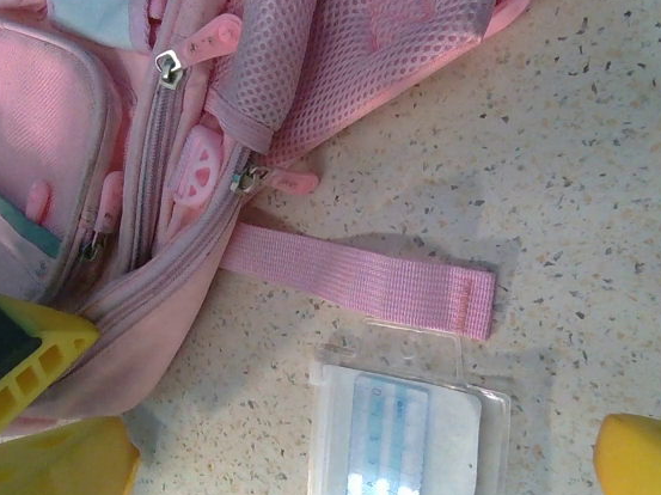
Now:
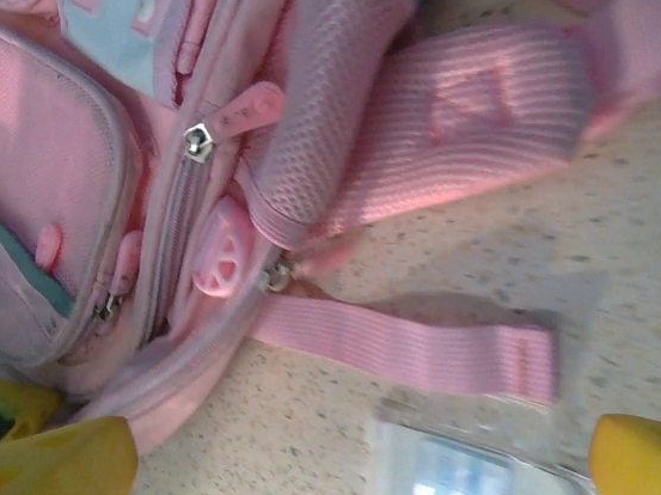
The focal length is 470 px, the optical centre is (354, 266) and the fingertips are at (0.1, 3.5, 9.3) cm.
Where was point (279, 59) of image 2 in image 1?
[238, 1]
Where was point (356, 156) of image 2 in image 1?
[308, 76]
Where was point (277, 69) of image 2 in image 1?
[237, 10]
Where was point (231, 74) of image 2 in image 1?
[196, 8]
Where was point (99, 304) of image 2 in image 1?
[85, 242]
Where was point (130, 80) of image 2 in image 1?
[110, 38]
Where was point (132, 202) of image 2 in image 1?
[113, 144]
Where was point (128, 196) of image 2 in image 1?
[109, 137]
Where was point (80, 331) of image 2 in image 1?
[68, 271]
